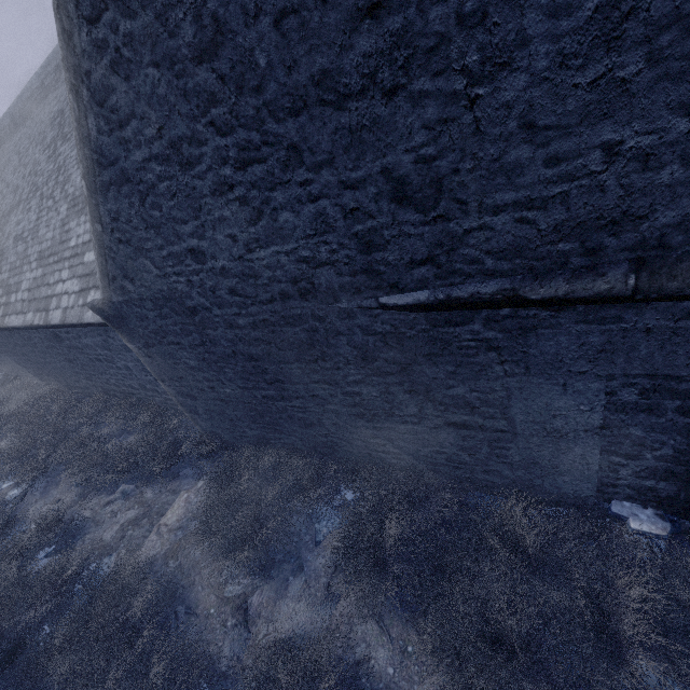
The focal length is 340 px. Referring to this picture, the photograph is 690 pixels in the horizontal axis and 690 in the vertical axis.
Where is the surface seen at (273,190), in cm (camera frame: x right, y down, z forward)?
(-57, -122, 272)

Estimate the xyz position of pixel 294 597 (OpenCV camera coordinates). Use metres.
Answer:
(-0.58, 2.95, 4.02)

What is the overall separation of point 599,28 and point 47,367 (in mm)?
14096

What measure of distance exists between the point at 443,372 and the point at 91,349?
8.15 m

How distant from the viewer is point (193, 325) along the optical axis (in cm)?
438

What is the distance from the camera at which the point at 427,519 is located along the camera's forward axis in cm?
411

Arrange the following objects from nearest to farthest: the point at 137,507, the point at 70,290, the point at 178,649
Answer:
the point at 178,649
the point at 137,507
the point at 70,290

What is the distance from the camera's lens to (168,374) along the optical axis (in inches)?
220

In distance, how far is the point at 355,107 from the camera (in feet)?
7.00

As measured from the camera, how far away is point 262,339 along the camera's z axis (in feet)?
13.1

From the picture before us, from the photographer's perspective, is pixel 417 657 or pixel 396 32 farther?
pixel 417 657

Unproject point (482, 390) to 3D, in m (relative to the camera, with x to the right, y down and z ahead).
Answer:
(1.27, 0.42, 3.18)

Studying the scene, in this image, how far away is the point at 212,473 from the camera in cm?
611

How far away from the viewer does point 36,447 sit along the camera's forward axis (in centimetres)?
852

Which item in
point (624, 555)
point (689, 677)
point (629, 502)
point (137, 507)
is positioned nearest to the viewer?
point (689, 677)

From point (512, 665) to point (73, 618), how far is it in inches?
211

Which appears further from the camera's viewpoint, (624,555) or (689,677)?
(624,555)

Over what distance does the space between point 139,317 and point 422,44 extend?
4.57 meters

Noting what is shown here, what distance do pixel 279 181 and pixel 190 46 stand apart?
3.18 ft

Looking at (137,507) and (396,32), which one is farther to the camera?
(137,507)

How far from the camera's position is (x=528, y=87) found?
5.80 ft

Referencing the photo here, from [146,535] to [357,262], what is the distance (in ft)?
18.5

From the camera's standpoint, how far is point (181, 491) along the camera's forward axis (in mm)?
6020
